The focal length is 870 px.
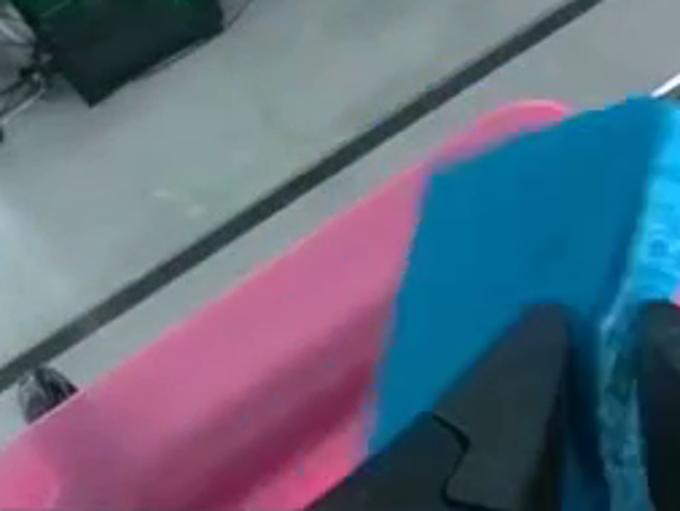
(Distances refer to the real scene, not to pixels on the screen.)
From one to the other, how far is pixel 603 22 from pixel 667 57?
0.23m

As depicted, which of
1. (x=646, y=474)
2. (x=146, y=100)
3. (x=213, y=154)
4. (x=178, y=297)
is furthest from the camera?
(x=146, y=100)

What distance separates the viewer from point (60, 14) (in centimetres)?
247.2

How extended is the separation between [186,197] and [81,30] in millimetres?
733

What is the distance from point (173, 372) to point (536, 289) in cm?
16.2

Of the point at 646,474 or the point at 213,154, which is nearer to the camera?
the point at 646,474

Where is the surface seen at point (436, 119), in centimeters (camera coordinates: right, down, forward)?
(21.5, -29.9, 191.2)

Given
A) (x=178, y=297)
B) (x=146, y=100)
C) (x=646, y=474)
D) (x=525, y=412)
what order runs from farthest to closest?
(x=146, y=100) > (x=178, y=297) > (x=646, y=474) > (x=525, y=412)

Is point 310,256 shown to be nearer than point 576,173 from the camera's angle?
No

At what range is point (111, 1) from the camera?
2.51 meters

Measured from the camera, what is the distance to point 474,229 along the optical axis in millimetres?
131

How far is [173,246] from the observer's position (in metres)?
1.97

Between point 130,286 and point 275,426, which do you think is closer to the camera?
point 275,426

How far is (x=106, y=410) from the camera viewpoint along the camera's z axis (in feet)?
0.82

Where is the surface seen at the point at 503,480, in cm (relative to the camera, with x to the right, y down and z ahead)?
(1.2, 1.6, 6.3)

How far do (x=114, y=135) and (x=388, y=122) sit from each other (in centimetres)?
81.8

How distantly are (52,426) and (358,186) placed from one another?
1.63m

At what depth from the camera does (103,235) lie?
210.0 centimetres

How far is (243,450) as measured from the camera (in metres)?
0.28

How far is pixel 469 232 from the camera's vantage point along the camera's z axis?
0.13 metres

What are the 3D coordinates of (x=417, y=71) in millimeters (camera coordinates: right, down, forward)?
(189, -443, 2087)

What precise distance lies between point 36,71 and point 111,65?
296 millimetres

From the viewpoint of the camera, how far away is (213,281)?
1.83 metres
